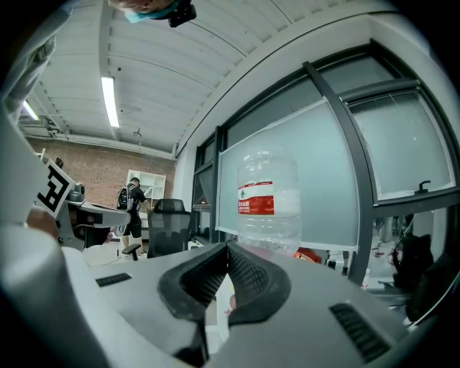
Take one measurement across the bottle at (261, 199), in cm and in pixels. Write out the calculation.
Actual span ≈ 20.8 cm
Endpoints: (238, 199), (300, 199)
Span in pixels = 300 - 238 = 62 px
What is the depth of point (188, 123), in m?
2.07
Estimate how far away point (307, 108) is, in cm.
74.7
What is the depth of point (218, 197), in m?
1.66
